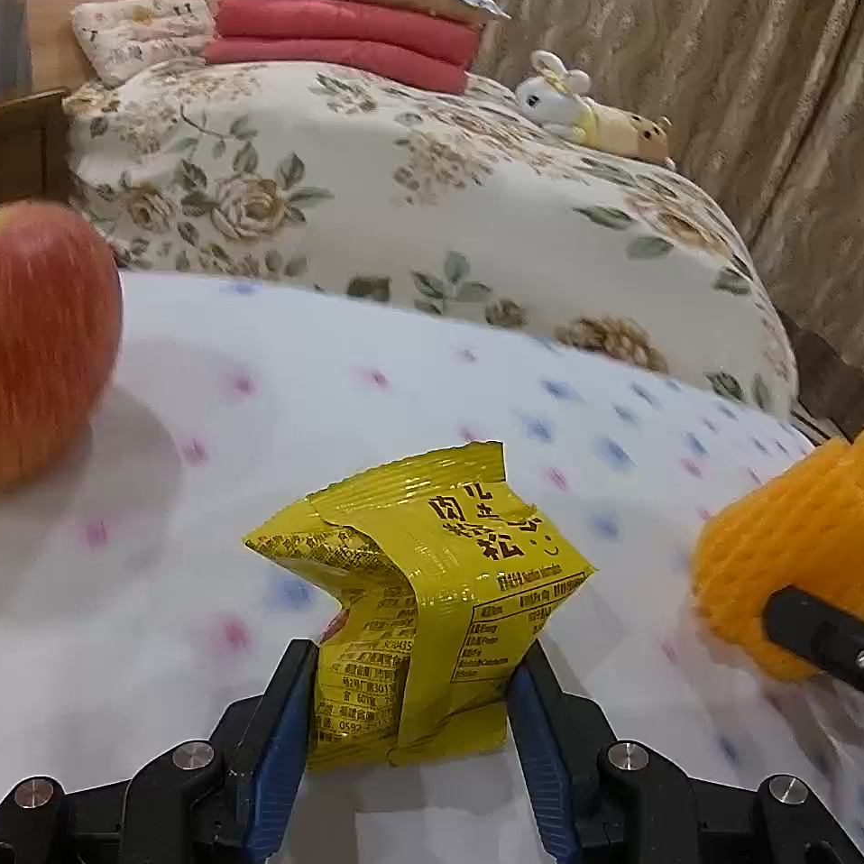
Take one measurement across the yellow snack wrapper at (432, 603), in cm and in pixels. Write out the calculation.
Physical size ≈ 6.7 cm
Opposite edges: (392, 463), (475, 752)
Size in the image = √((475 − 392)² + (752 − 463)²) = 301 px
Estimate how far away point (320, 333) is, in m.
0.223
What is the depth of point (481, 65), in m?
1.395
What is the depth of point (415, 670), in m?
0.096
